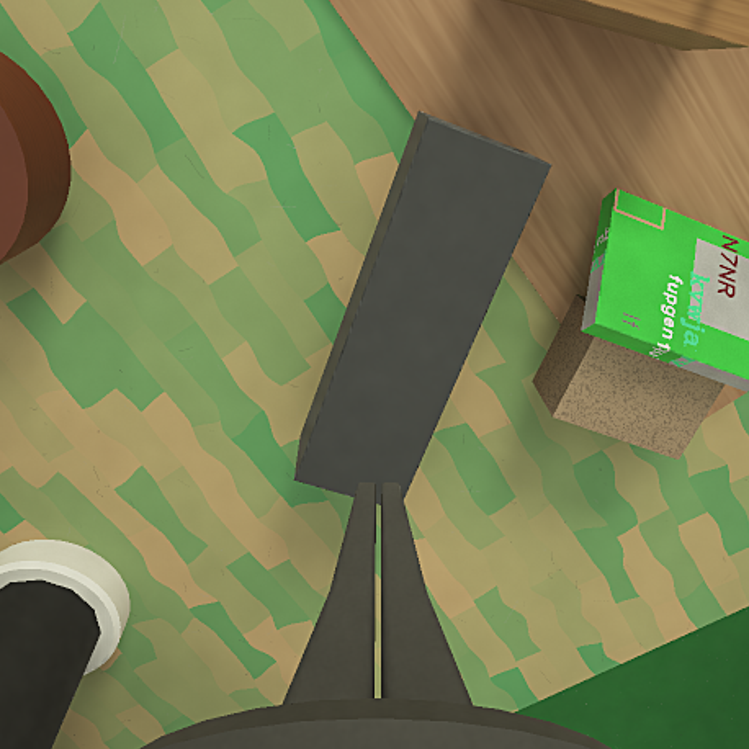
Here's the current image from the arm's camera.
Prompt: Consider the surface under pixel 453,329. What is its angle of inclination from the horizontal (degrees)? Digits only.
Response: 0

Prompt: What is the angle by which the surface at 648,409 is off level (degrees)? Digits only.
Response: 0

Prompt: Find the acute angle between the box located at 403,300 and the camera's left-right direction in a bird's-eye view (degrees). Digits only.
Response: 70

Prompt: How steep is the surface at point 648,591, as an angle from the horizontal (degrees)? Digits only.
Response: 0

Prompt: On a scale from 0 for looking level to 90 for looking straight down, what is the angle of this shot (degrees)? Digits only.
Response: 66

